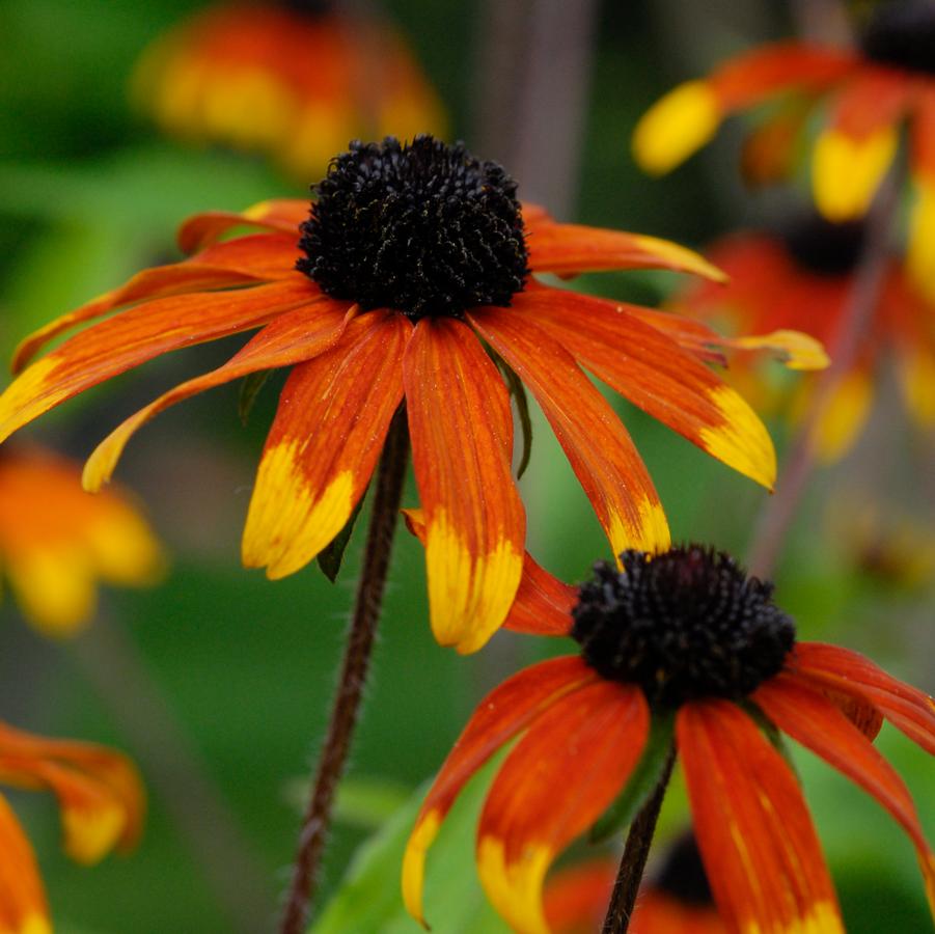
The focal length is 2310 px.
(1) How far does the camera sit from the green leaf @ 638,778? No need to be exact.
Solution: 5 inches.
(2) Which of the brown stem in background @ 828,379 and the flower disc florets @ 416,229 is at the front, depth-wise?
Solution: The flower disc florets.
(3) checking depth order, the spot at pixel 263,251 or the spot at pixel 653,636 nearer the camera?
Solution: The spot at pixel 653,636.
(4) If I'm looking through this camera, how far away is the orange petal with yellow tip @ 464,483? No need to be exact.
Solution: 5 inches.
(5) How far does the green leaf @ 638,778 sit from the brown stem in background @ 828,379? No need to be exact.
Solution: 4 inches.
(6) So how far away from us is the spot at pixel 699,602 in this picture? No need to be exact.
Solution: 5 inches.
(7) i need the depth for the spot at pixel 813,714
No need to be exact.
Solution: 5 inches.
